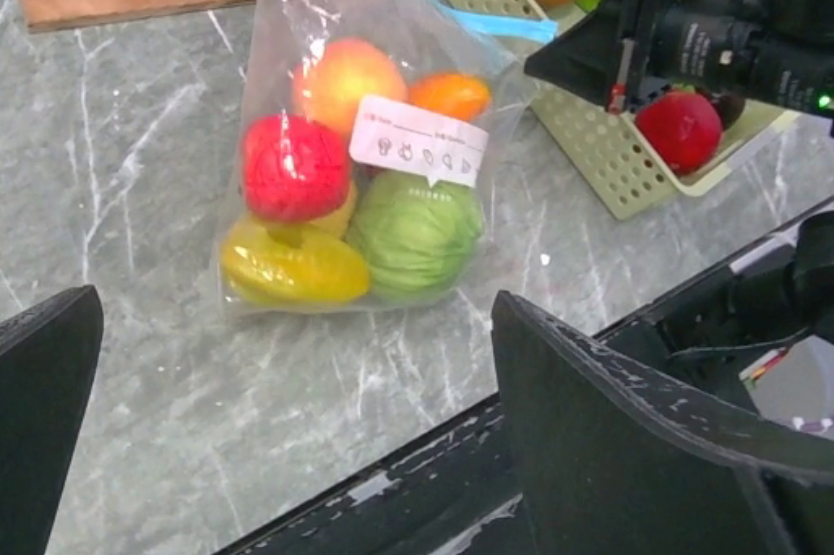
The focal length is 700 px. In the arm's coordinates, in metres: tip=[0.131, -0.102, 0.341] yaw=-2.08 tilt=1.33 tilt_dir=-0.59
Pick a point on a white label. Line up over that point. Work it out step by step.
White label: pixel (422, 141)
Where the gripper would land: (144, 460)
Error right in the picture ~ 0.130 m
Error up in the picture ~ 0.176 m
Picture right, in the arm's axes = (cos(yaw), sin(yaw)) = (cos(-2.08), sin(-2.08)) = (-0.487, -0.873)
Picture up, in the arm's axes = (-sin(yaw), cos(yaw)) = (0.873, -0.487)
Move = error right * picture right + error up * picture up = 0.130 * (-0.487, -0.873) + 0.176 * (0.873, -0.487) = (0.090, -0.199) m
Target = tip + move = (0.131, -0.102) + (0.090, -0.199) = (0.221, -0.301) m
Distance to move = sqrt(0.090**2 + (-0.199)**2) = 0.218 m
Lined up to begin with (within 0.02 m)? 0.218 >= 0.02, so no
